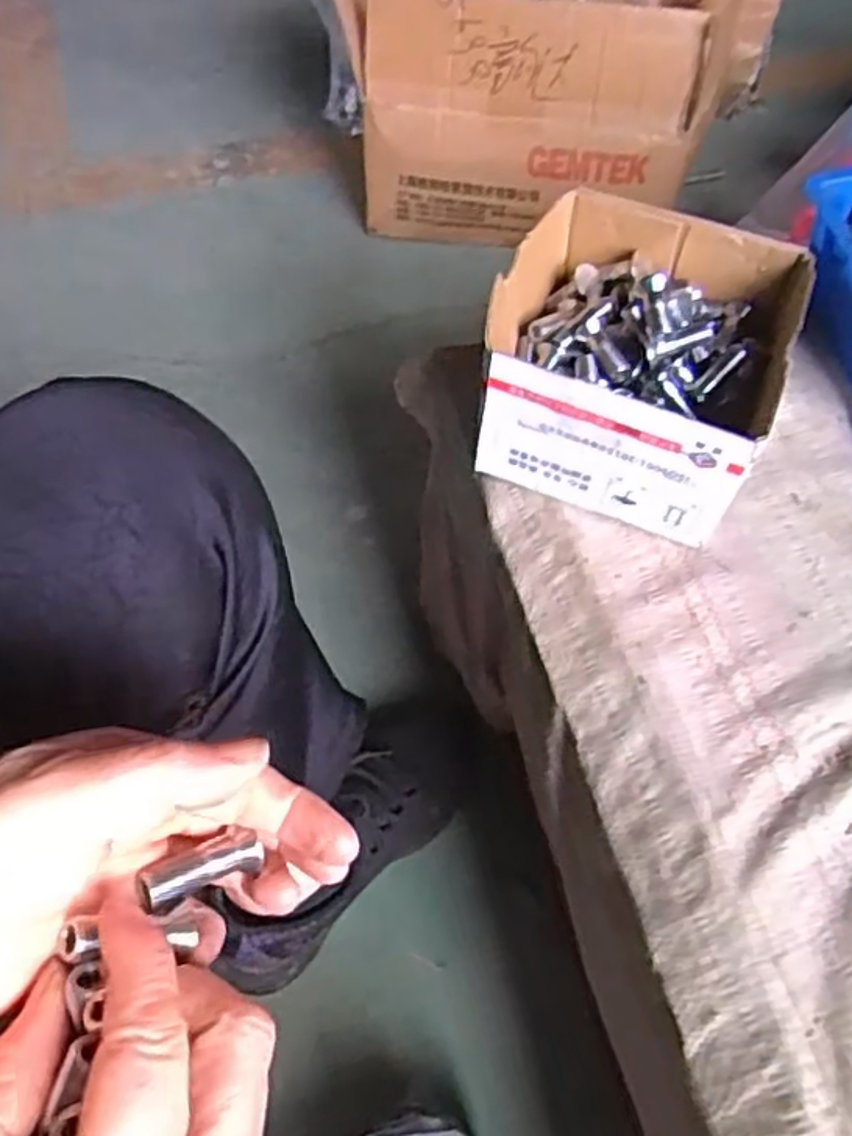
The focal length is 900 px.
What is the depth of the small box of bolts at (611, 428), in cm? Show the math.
Opposite edges: (676, 212), (589, 512)
Real size ≈ 16.4 cm
Apparent size = √((676 - 589)² + (512 - 212)²) = 312 px
Distance = focal length · real size / apparent size = 900 · 16.4 / 312 = 47.3 cm
